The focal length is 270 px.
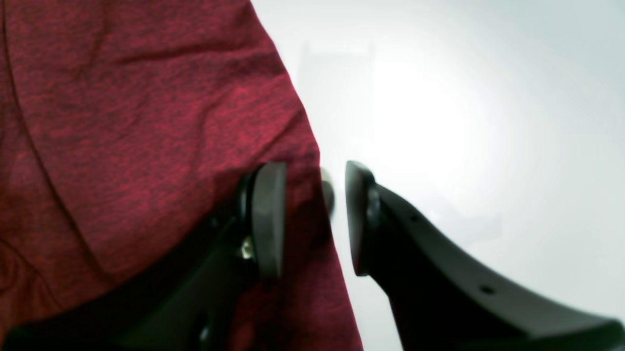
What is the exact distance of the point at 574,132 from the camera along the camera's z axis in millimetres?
124

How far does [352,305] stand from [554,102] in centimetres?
13.0

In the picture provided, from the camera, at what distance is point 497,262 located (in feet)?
0.434

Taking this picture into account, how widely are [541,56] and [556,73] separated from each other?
0.036 ft

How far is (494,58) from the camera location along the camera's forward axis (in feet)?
0.367

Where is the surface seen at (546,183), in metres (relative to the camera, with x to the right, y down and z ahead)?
(0.111, 0.004, 0.127)

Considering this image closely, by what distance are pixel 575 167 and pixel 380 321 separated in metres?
0.120

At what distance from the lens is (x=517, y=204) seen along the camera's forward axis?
0.127 meters

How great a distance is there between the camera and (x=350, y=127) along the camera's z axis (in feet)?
0.360

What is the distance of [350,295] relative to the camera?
0.406 feet

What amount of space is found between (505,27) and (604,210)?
0.358 ft

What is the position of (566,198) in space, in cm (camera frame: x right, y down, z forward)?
(12.5, 1.1, 13.0)

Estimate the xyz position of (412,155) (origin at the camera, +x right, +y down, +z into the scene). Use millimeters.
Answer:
(43, -9, 115)

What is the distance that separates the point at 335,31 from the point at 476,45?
0.195ft

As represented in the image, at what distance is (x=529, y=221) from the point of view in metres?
0.130

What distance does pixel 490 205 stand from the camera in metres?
0.125

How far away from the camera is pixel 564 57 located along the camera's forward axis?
0.380 ft

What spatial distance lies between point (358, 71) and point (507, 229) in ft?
0.342
